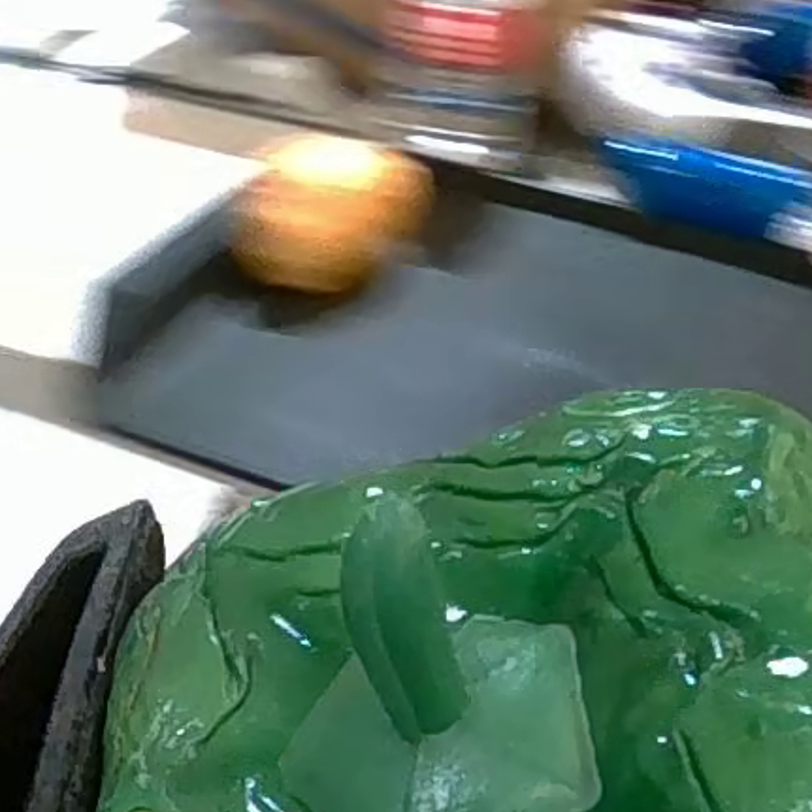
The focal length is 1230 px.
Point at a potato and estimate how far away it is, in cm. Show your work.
Location: (326, 208)
Edge pixels: (315, 297), (348, 138)
Size in the image = sqrt((348 - 315)**2 + (297 - 138)**2) = 162 px
True size ~ 7.7 cm
Depth = focal length * true size / size in the image = 1230 * 7.7 / 162 = 58.5 cm
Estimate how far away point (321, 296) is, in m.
0.59
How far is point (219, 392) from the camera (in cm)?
51.6
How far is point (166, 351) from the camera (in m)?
0.53
